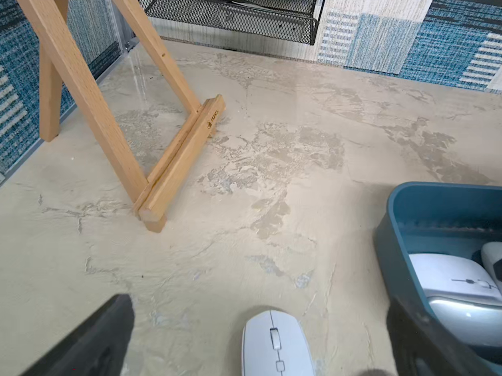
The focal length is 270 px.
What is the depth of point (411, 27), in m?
0.550
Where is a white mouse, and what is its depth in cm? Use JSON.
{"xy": [277, 363], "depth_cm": 20.4}
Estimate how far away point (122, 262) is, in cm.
26.7
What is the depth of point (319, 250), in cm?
29.8
